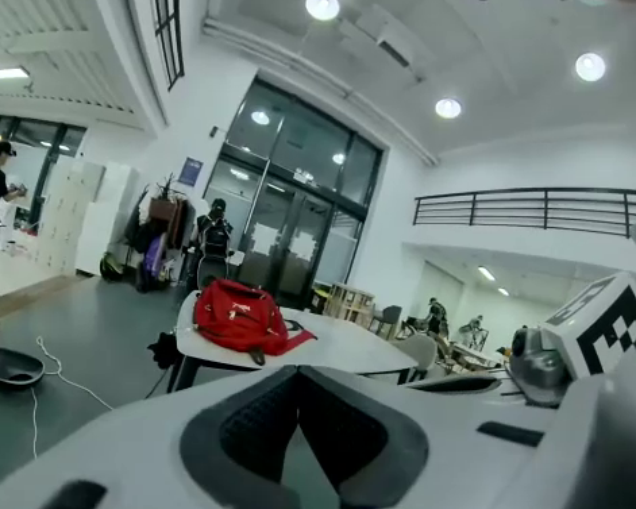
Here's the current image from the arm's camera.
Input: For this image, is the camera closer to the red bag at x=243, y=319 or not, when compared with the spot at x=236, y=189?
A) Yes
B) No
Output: A
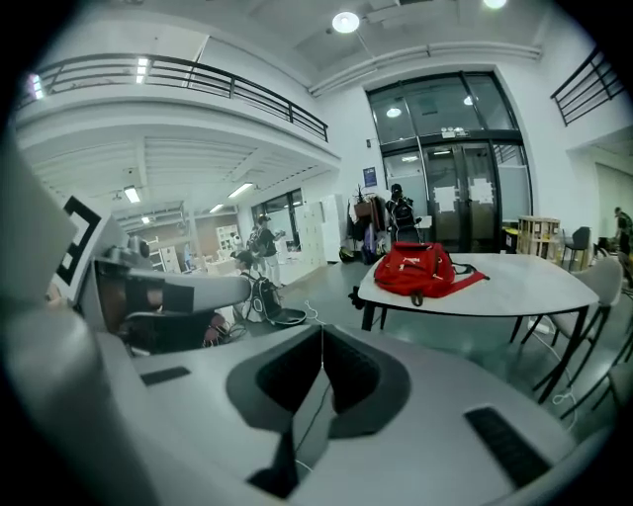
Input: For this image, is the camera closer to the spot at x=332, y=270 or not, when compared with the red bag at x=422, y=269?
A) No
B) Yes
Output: A
